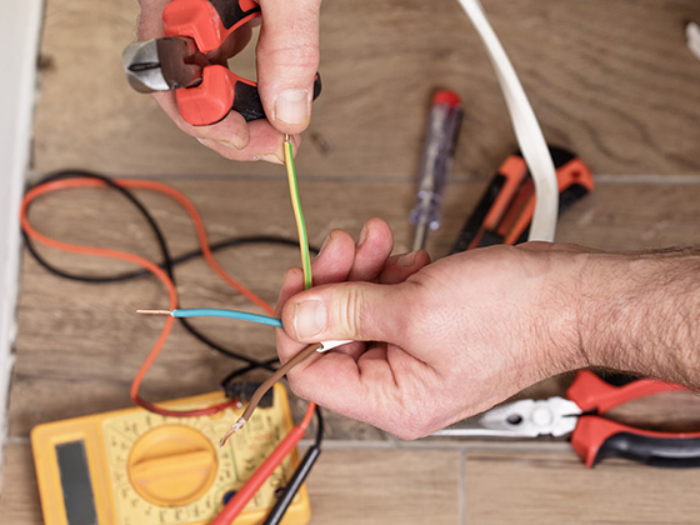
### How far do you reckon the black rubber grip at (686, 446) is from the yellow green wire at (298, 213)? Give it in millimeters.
Looks like 251 millimeters.

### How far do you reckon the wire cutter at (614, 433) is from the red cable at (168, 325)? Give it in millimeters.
Looks like 237 millimeters.

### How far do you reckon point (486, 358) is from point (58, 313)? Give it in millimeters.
Looks like 259 millimeters.

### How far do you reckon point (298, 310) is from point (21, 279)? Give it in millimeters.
Looks like 222 millimeters.

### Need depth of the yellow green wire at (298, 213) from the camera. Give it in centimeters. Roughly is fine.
The yellow green wire at (298, 213) sits about 53 centimeters away.

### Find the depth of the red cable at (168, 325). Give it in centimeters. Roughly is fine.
66 centimeters, roughly.

